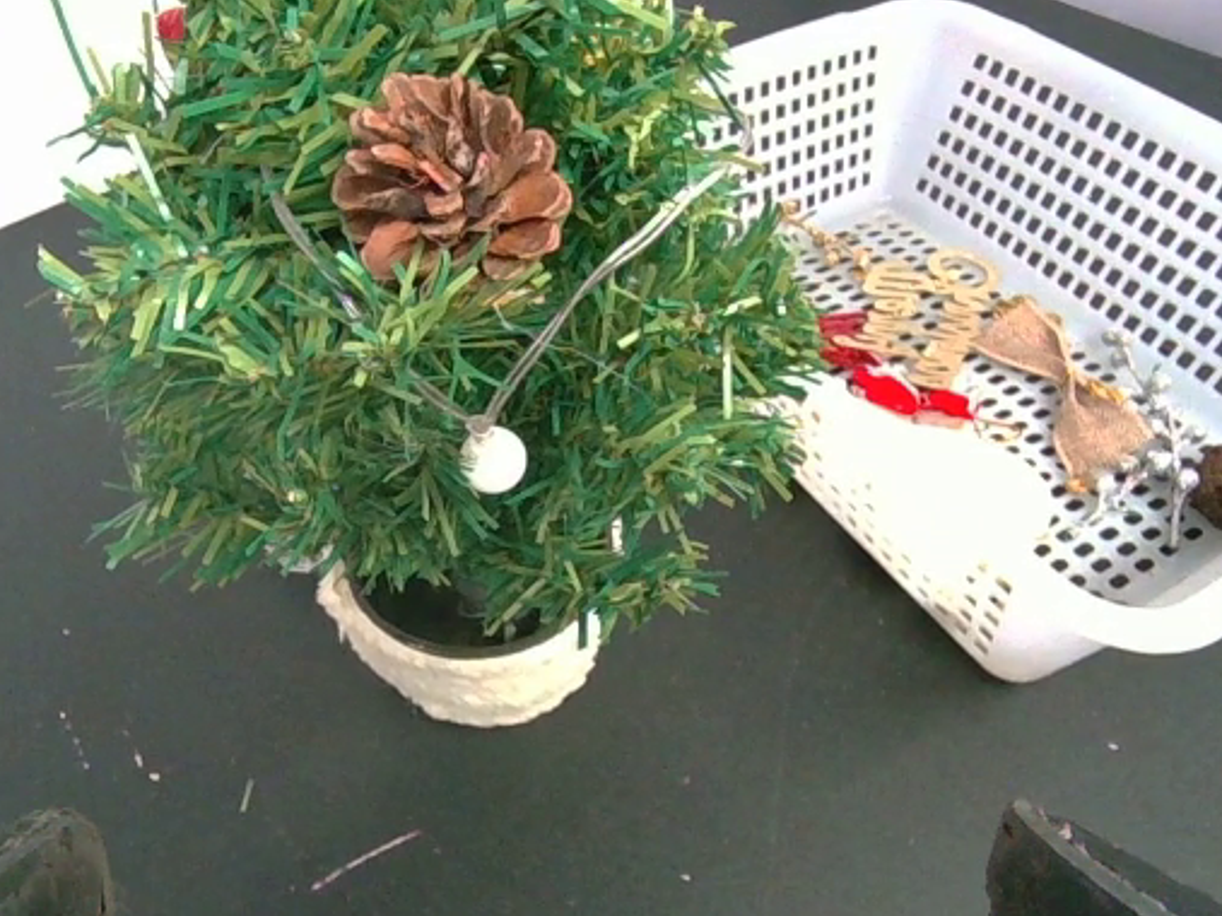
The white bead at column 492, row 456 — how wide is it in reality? 0.6 inches
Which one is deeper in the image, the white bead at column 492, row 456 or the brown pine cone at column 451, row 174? the white bead
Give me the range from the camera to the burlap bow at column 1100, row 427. 16.7 inches
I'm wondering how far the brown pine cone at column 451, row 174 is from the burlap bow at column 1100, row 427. 14.6 inches
